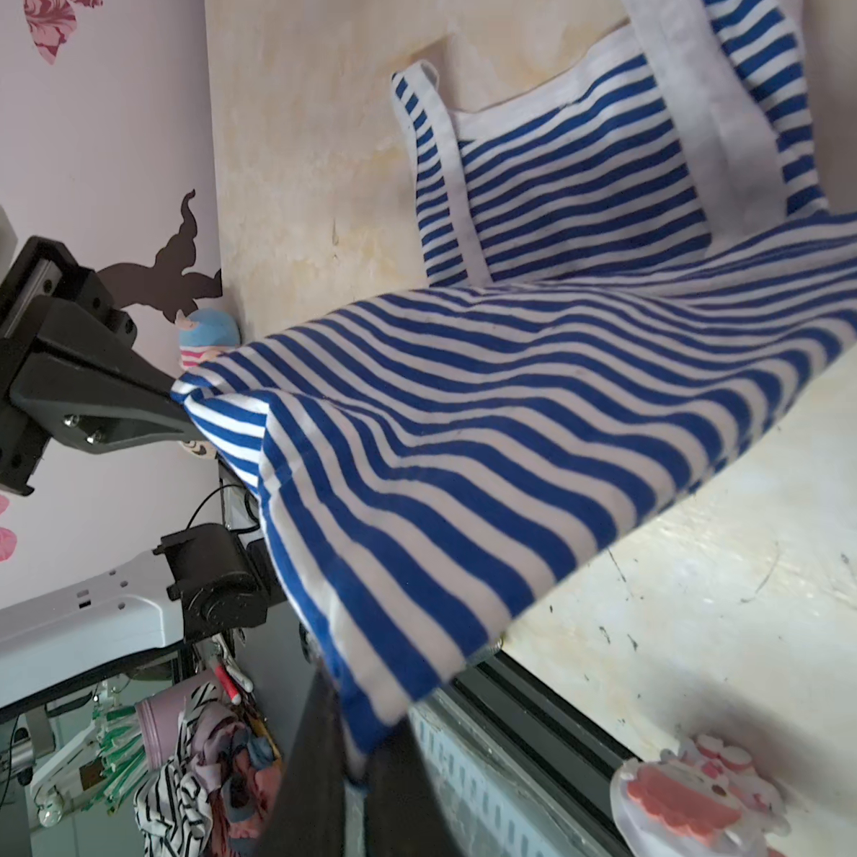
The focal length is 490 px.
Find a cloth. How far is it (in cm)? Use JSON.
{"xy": [615, 176], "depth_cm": 21.6}
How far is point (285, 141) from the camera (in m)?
0.480
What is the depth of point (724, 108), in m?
0.179
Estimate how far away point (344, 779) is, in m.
0.066
